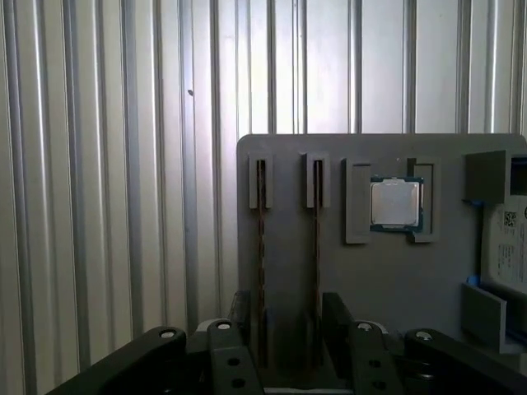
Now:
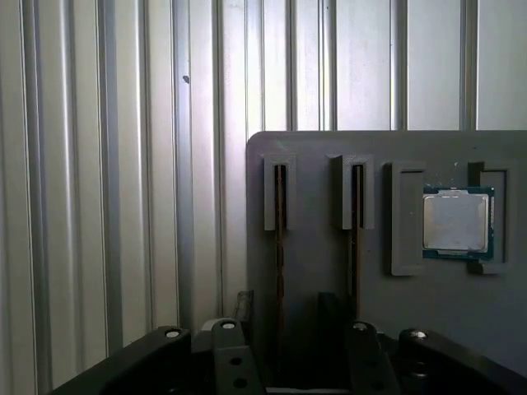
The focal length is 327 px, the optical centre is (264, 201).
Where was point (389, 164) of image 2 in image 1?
[345, 160]
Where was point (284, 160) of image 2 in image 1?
[264, 157]
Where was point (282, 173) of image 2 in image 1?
[262, 166]
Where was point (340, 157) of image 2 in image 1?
[306, 154]
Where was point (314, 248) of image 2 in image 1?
[289, 224]
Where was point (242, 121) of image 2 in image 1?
[234, 126]
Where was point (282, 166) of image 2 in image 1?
[263, 161]
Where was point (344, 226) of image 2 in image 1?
[308, 205]
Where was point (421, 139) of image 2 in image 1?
[370, 140]
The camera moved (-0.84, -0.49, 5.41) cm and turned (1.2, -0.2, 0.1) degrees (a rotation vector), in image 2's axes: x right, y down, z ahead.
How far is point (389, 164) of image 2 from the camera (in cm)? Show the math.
In image 1: (345, 160)
Lens distortion: small
With the camera's turn undone = (345, 160) rotated by (-1.2, 0.2, -0.1) degrees = (346, 167)
Disparity in x = 346 - 389 = -43 px
Pixels from centre = 346 - 264 = 82 px
Depth = (focal length · move right - pixels from centre · move ahead) / disparity = (327 · (-0.84) - 82 · 5.41) / (-43) = (-274.68 - 443.62) / (-43) = -718.3 / (-43) = 16.7 cm
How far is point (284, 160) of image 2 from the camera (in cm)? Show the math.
In image 1: (264, 157)
Lens distortion: small
With the camera's turn undone = (264, 157) rotated by (-1.2, 0.2, -0.1) degrees = (265, 164)
Disparity in x = 265 - 284 = -19 px
Pixels from centre = 265 - 264 = 1 px
Depth = (focal length · move right - pixels from centre · move ahead) / disparity = (327 · (-0.84) - 1 · 5.41) / (-19) = (-274.68 - 5.41) / (-19) = -280.09 / (-19) = 14.7 cm
